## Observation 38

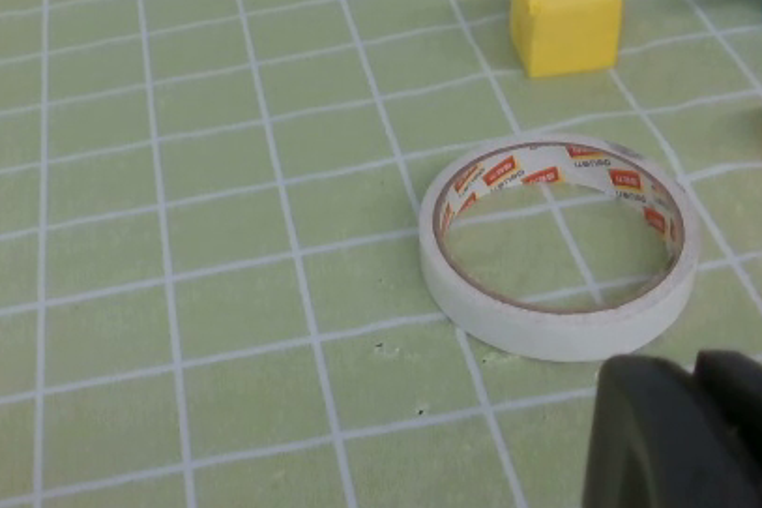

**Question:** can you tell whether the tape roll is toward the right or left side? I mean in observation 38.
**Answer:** right

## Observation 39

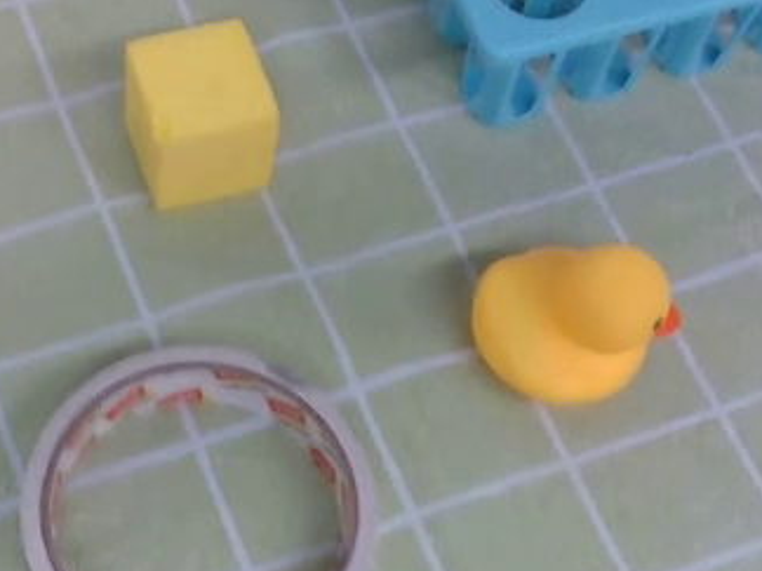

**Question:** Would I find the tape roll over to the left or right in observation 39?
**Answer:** left

